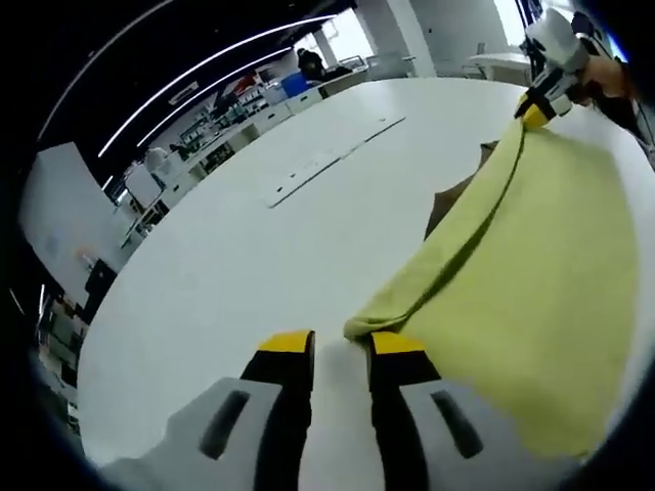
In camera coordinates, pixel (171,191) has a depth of 153.5 centimetres.
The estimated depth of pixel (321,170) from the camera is 29.7 centimetres.
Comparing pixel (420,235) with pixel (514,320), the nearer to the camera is pixel (514,320).
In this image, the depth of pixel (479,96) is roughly 32.1 centimetres.
